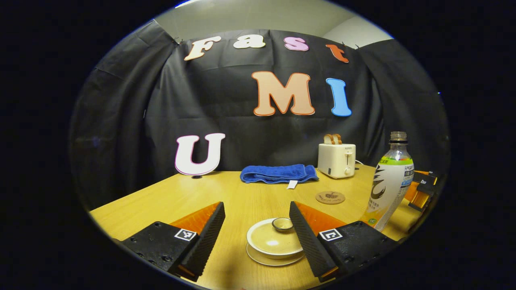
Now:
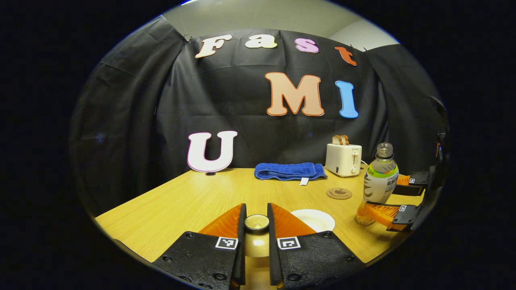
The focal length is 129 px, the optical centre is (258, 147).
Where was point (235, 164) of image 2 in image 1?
[222, 167]
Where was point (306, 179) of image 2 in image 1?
[295, 182]
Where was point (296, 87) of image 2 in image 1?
[284, 85]
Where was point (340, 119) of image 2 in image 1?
[332, 118]
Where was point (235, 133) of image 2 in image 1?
[223, 135]
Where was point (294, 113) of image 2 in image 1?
[283, 113]
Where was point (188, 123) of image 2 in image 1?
[176, 126]
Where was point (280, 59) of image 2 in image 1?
[268, 58]
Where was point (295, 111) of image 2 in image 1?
[283, 110]
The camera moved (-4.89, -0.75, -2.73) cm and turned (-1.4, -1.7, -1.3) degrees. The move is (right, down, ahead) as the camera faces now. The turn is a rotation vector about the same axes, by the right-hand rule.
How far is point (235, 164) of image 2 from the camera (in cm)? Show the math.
In image 1: (222, 167)
Lens distortion: small
Without the rotation = (222, 167) rotated by (1.4, 1.7, 1.3) degrees = (226, 163)
Shift in x = 226 - 235 = -9 px, too small to triangulate
Depth ≈ 83.0 cm
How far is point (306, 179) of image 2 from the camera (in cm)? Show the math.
In image 1: (295, 182)
Lens distortion: too large to triangulate
Depth ≈ 51.2 cm
